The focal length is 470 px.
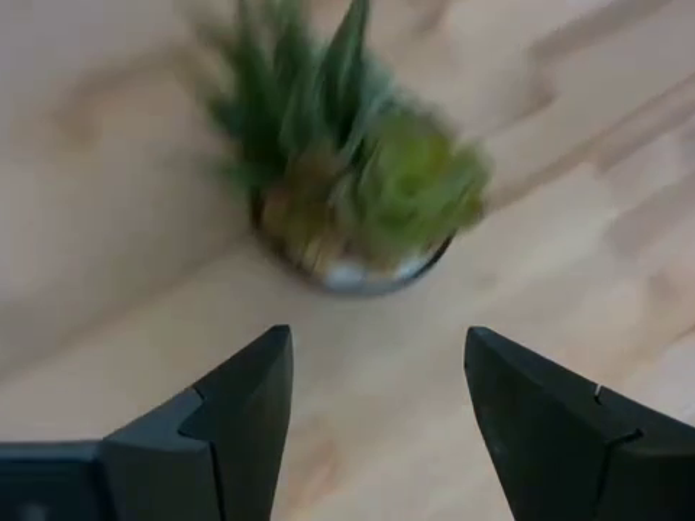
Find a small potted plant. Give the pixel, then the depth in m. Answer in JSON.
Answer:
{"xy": [342, 174], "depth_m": 0.190}

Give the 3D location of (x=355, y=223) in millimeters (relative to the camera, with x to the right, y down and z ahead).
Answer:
(3, -16, 206)

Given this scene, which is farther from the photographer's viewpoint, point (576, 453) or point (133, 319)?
point (133, 319)

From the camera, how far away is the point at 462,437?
0.920ft

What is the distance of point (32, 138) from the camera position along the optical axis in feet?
0.797

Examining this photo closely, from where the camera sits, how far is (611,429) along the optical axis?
0.062m

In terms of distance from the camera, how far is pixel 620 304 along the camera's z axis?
0.331 meters

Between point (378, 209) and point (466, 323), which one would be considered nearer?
point (378, 209)

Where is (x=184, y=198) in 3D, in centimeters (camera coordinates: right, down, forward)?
(-9.1, -3.4, 26.1)

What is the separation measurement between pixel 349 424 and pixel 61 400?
0.498 feet

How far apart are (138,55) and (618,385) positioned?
369 millimetres

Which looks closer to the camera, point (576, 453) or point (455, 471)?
point (576, 453)

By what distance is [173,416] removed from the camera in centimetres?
6.3

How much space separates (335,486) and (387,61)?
0.263 m

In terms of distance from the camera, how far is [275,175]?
0.203 metres

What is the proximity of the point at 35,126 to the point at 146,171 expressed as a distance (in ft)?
0.199

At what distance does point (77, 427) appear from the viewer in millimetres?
233

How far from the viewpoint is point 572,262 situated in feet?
1.072
